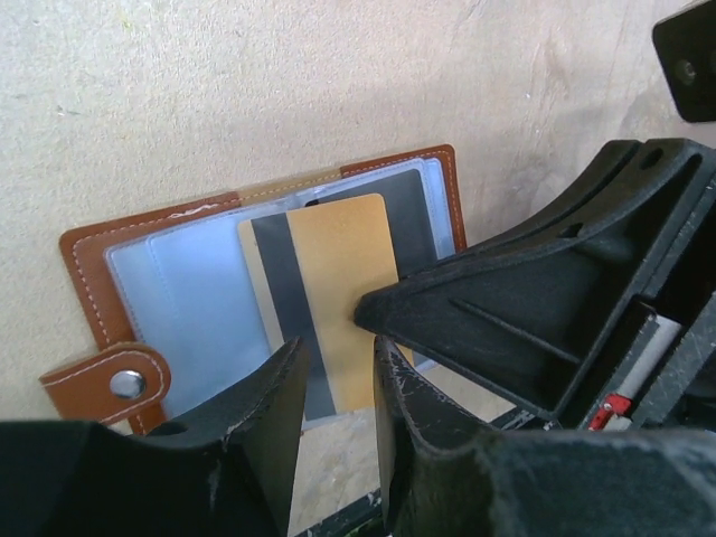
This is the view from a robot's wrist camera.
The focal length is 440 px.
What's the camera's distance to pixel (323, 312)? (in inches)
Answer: about 6.7 in
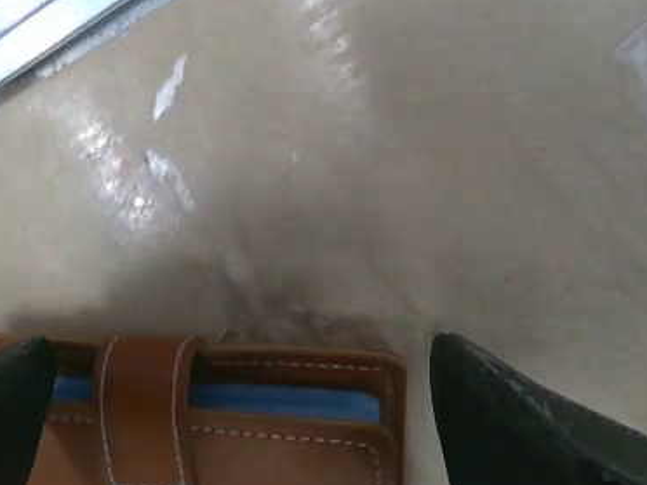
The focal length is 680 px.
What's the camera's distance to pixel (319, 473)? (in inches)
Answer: about 5.3 in
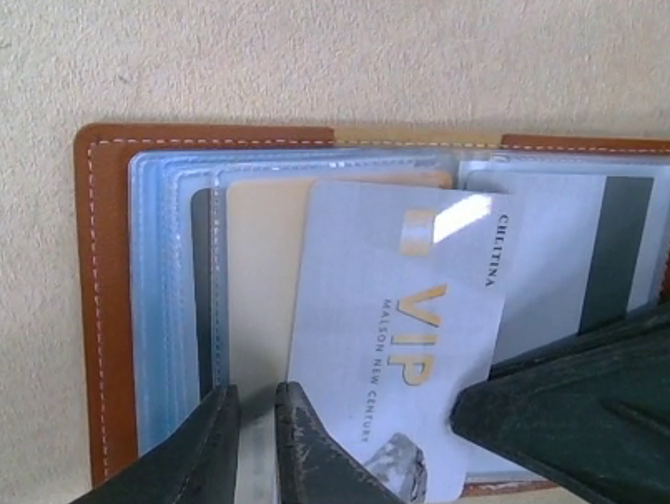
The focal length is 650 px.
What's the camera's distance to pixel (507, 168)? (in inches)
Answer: about 6.5 in
